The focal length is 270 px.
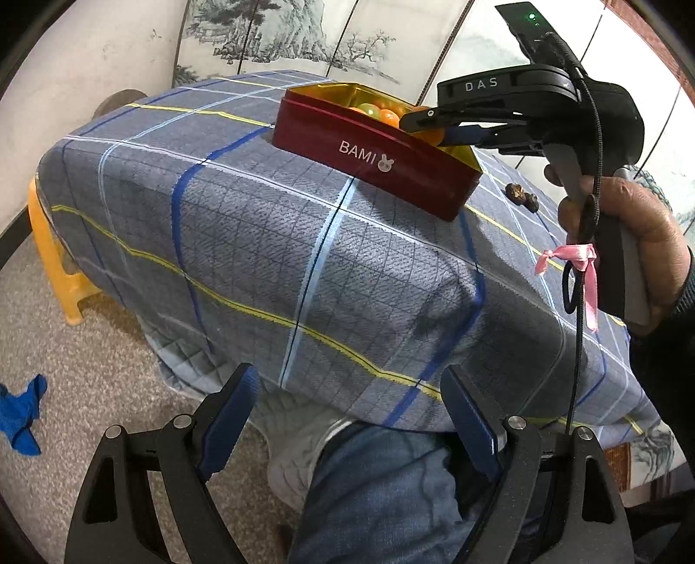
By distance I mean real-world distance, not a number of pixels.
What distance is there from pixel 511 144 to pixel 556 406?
254mm

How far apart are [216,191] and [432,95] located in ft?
3.47

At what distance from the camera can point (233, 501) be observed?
0.45 metres

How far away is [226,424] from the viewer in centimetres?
7.4

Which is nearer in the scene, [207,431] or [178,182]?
[207,431]

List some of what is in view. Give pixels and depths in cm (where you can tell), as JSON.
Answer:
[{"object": "grey-blue checked cloth", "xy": [304, 243], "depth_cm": 15.0}, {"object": "yellow stool", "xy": [52, 252]}, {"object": "tin", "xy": [374, 152], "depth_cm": 18.3}, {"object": "blue rag", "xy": [20, 412]}]

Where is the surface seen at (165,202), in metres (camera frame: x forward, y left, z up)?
(0.144, 0.126, 0.063)

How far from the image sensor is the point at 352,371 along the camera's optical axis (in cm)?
20.4

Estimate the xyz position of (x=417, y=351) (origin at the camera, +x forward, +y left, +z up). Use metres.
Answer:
(0.180, -0.048, -0.040)

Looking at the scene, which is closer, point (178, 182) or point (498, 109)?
point (498, 109)

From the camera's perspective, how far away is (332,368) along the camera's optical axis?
0.691ft

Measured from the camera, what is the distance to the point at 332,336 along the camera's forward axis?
0.19 meters

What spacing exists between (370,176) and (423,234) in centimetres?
6.6

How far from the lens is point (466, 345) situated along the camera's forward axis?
173mm

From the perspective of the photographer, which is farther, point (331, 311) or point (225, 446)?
point (331, 311)

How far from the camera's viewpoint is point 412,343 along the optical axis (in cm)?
17.7

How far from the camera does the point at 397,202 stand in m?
0.20

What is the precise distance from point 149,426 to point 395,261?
0.73 metres
